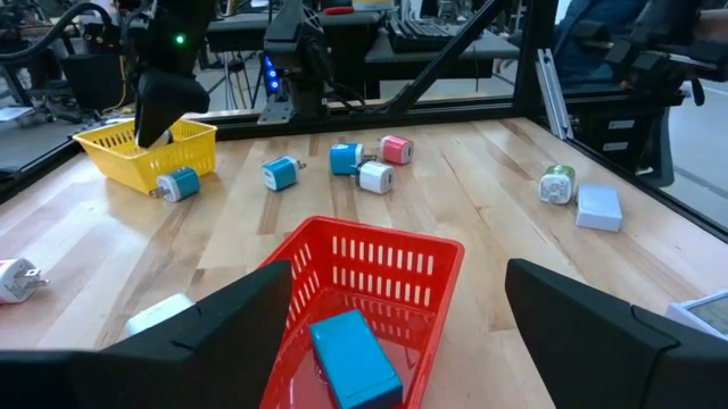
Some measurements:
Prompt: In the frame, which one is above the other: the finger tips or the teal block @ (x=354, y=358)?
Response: the finger tips

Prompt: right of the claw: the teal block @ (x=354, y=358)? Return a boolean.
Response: false

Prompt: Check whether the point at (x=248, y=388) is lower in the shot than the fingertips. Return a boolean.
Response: true

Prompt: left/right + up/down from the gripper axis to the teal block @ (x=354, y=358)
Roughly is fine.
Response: left 1 in, then down 4 in

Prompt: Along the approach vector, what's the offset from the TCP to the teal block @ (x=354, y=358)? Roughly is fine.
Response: about 3 in

